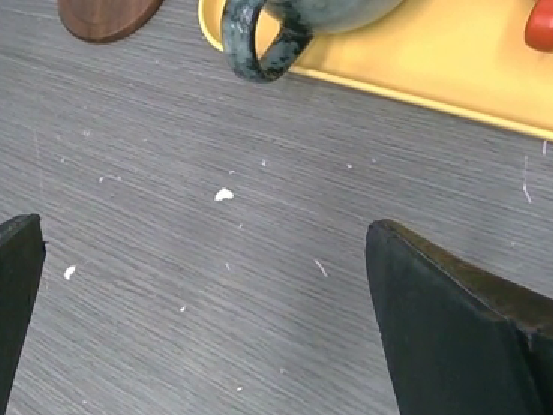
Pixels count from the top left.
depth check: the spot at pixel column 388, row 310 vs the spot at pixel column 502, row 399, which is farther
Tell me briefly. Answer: The spot at pixel column 388, row 310 is farther.
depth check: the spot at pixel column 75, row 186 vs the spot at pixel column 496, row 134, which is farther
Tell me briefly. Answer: The spot at pixel column 75, row 186 is farther.
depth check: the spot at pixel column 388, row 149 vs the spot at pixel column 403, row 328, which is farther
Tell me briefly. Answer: The spot at pixel column 388, row 149 is farther.
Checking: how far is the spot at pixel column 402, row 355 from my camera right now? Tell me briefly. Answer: Somewhere near 5.0 inches.
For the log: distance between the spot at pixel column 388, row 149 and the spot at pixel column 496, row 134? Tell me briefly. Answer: Best guess: 1.9 inches.
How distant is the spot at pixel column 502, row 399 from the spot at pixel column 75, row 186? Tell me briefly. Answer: About 12.1 inches apart.
